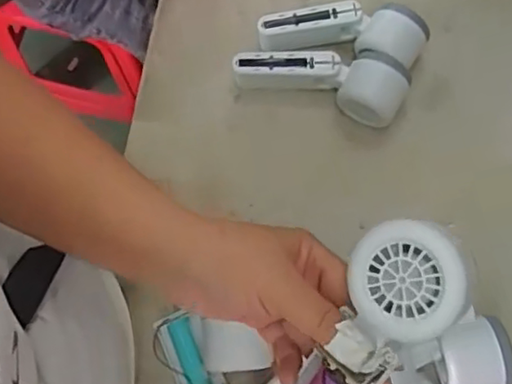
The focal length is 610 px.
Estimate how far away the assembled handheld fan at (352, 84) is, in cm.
59.6
